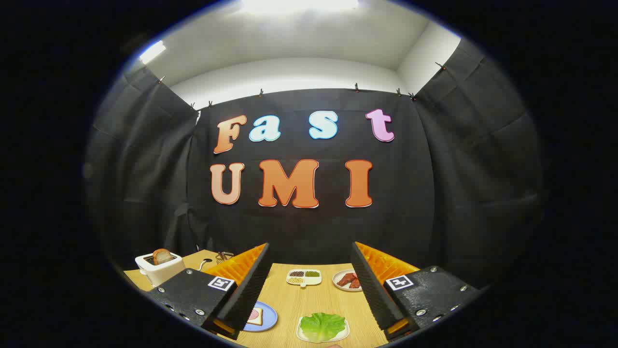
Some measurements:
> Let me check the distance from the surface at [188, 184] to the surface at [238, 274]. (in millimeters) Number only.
1384
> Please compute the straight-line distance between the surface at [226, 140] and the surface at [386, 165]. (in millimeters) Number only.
1157
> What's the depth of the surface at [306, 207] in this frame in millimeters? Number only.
908
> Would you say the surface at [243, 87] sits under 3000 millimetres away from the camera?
yes
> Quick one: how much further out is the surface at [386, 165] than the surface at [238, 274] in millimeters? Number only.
820
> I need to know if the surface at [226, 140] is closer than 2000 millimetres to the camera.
yes
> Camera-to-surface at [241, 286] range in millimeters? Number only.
66
